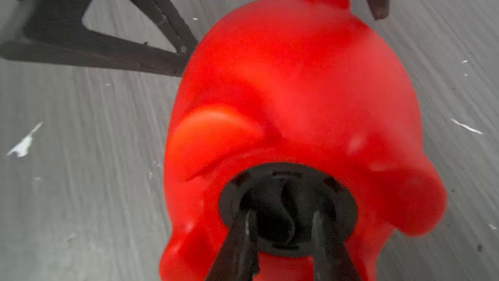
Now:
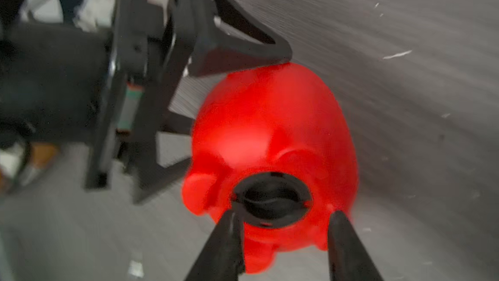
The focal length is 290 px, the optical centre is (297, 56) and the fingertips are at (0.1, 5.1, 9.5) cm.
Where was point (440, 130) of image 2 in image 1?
[480, 239]
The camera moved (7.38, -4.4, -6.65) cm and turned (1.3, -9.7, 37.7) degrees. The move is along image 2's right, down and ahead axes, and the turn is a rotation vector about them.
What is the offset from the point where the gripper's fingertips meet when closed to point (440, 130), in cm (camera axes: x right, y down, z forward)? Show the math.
Same point in image 1: (480, 239)
Lens distortion: small
Without the rotation = (480, 239) rotated by (-1.3, 9.7, -37.7) degrees = (653, 84)
Parallax in x = 653 − 440 = 213 px
Pixels from centre = 653 − 297 = 356 px
Depth = (focal length × move right − pixels from centre × move ahead) / parallax = (290 × 7.38 − 356 × (-6.65)) / 213 = (2140.2 − (-2367.4)) / 213 = 4507.6 / 213 = 21.2 cm
Right of the camera ≈ 10.4 cm
Down from the camera ≈ 5.0 cm
Offset = (right, down, depth) − fingertips = (10.4, 5.0, 21.2) − (0.1, 5.1, 9.5) = (10.3, -0.1, 11.7) cm
Would the fingertips close on that exact spot? no
